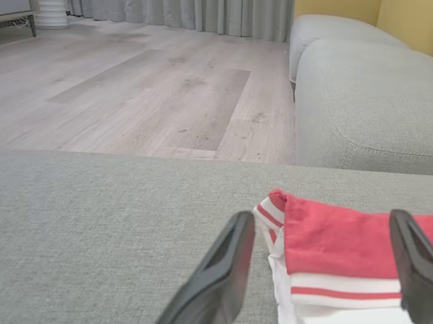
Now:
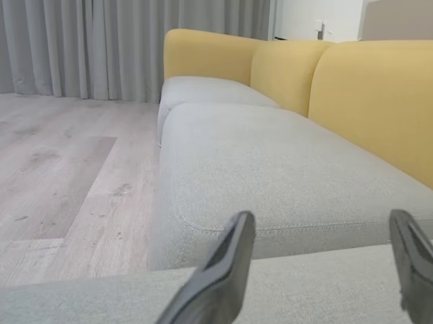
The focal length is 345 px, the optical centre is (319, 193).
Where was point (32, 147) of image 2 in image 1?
[184, 74]
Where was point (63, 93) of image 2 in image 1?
[203, 28]
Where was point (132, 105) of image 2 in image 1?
[260, 42]
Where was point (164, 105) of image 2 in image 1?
[298, 41]
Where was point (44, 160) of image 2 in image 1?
[194, 86]
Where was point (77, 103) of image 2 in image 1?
[215, 37]
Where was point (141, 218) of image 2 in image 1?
[275, 144]
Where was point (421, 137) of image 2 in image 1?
out of view
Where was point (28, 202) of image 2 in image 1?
[185, 119]
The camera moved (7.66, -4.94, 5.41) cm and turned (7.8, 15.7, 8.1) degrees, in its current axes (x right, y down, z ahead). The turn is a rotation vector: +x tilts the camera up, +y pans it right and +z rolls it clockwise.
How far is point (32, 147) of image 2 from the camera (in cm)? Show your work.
In image 1: (184, 74)
Lens distortion: too large to triangulate
Depth by eye ≈ 164.3 cm
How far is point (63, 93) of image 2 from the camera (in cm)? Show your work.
In image 1: (203, 28)
Lens distortion: too large to triangulate
Depth by eye ≈ 291.0 cm
